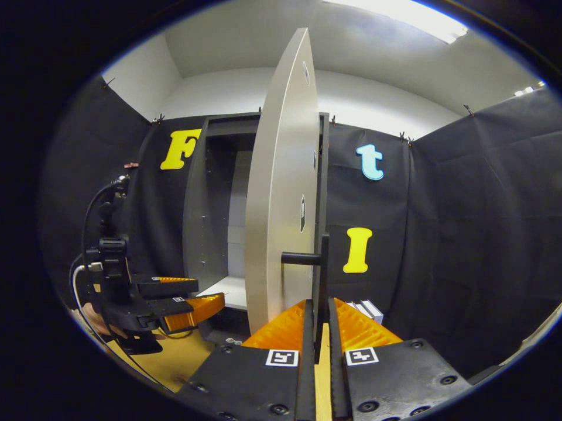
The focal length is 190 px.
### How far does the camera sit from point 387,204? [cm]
96.7 centimeters

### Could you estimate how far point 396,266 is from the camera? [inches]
35.6 inches

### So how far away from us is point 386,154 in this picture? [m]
1.024 meters

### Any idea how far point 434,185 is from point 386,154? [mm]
397 millimeters

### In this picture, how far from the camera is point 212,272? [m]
0.587 meters

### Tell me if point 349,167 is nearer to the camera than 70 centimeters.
nope

